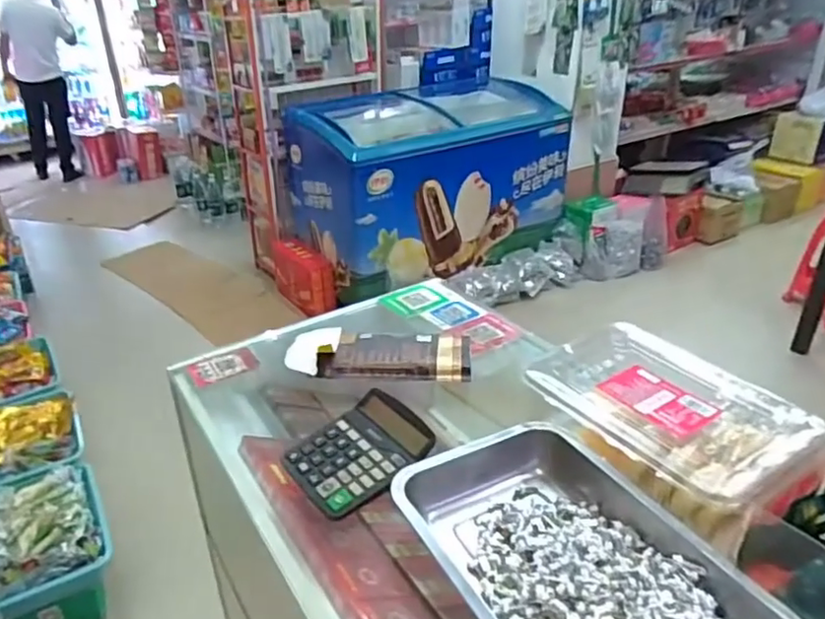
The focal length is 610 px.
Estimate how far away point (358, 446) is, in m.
0.661
